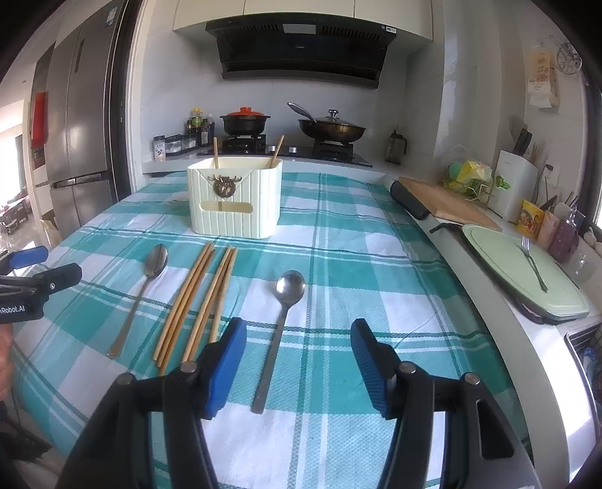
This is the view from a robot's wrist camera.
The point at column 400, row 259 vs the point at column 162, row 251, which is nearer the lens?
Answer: The point at column 162, row 251.
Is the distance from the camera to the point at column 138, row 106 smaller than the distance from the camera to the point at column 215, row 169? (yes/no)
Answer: No.
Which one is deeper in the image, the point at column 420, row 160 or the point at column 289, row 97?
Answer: The point at column 289, row 97.
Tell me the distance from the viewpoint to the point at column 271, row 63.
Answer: 901 mm.
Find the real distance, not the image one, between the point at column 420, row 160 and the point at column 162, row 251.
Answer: 1073 mm.
